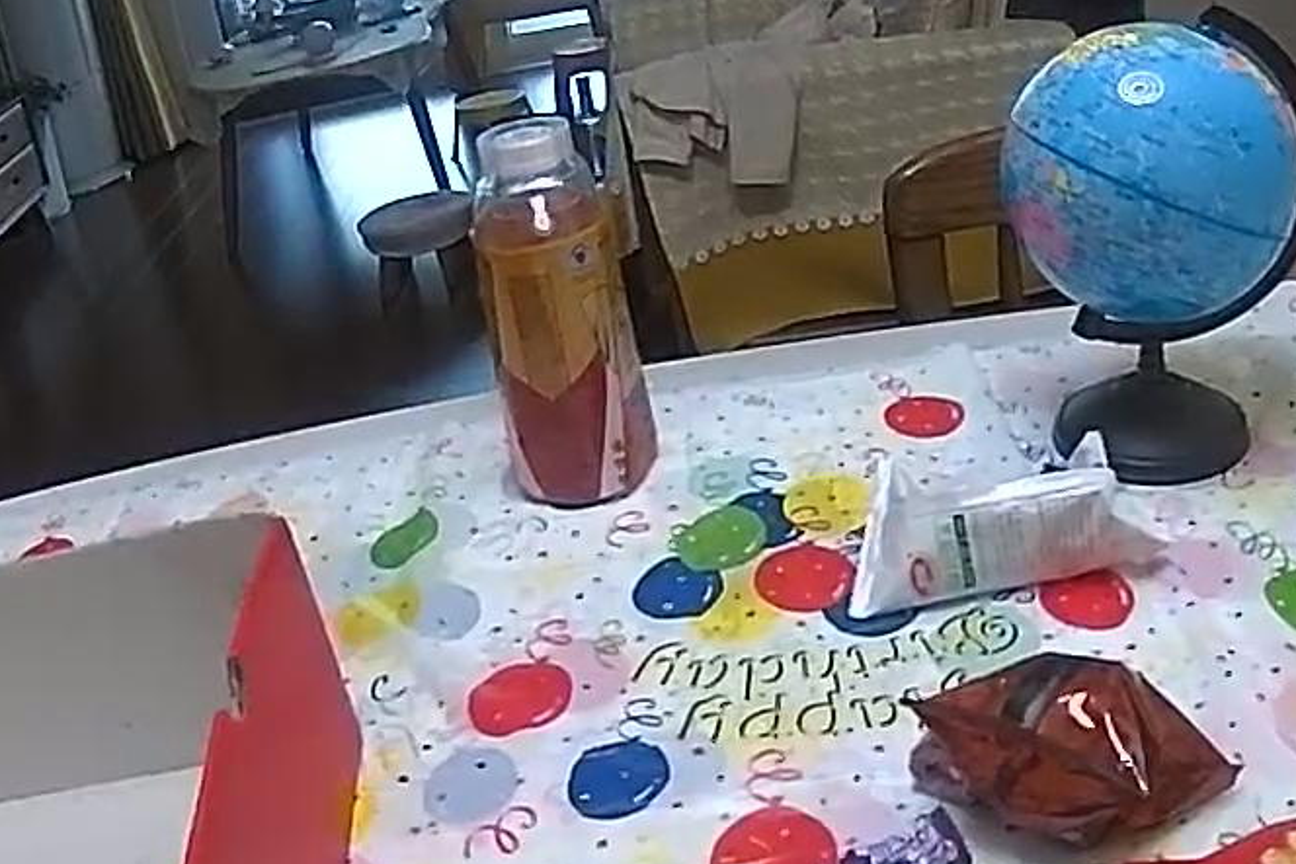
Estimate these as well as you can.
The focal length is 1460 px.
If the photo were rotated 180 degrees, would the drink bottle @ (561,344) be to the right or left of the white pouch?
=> Right.
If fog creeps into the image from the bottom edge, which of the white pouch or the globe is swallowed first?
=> The white pouch.
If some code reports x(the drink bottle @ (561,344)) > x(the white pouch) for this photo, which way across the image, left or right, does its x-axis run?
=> Left.
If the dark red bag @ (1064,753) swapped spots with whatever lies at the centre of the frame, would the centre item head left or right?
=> Right.
